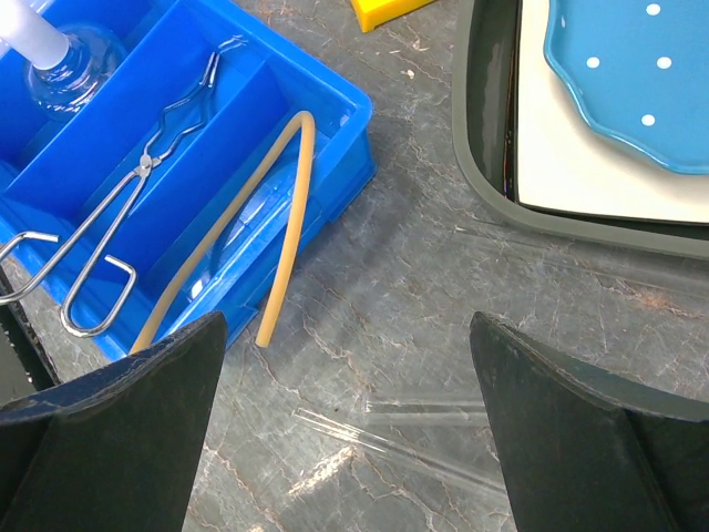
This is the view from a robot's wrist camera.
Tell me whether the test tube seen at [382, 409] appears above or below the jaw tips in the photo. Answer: Below.
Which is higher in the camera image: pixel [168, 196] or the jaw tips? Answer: Pixel [168, 196].
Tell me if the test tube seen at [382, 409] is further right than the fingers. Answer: Yes.
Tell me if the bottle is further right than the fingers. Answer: No.
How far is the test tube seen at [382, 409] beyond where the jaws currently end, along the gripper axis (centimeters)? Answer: 3.3
